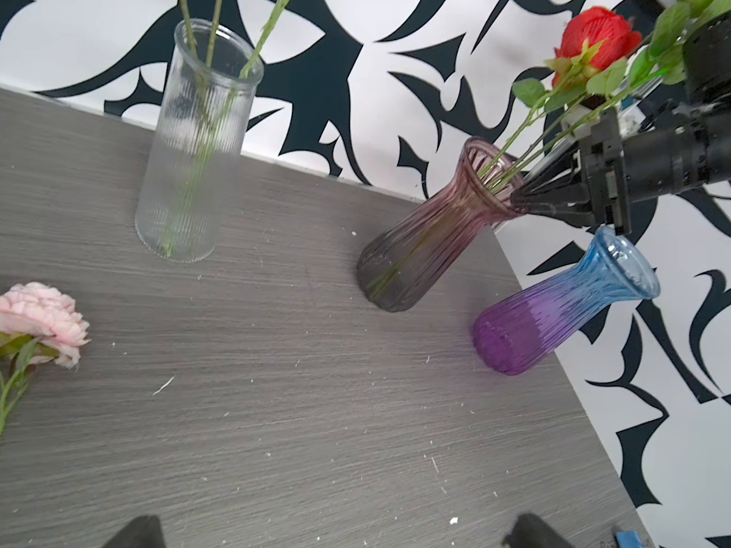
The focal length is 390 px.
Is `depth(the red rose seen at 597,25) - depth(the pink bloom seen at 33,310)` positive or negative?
Positive
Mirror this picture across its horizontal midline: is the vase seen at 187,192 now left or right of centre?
Left
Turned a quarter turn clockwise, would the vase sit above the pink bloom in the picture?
No
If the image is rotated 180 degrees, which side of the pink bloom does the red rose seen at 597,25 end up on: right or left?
Left
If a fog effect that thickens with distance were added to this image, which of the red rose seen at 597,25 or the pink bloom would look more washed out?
The red rose
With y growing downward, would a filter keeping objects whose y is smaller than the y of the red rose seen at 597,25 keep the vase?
No
